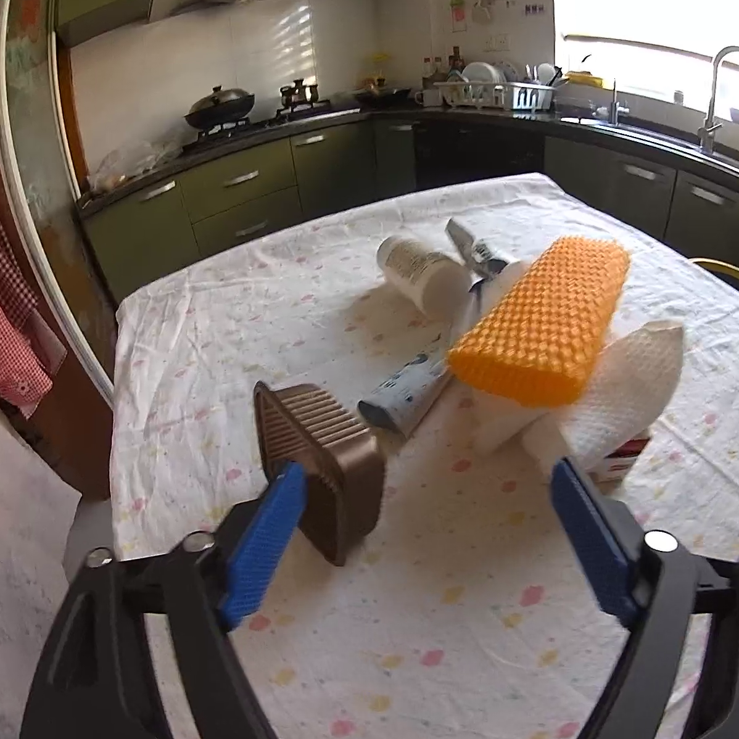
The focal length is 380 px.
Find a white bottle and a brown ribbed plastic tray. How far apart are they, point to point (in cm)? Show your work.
White bottle: at (428, 277), depth ~ 25.8 cm
Brown ribbed plastic tray: at (301, 422), depth ~ 13.3 cm
Difference in the image plane ~ 9.5 cm
Depth difference = 25.8 - 13.3 = 12.5 cm
Straight-line distance = sqrt(difference in the image plane**2 + depth difference**2) = sqrt(9.5**2 + 12.5**2) = 15.7 cm
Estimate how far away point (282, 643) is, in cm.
12.2
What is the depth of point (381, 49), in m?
1.594
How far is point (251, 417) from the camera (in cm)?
22.0
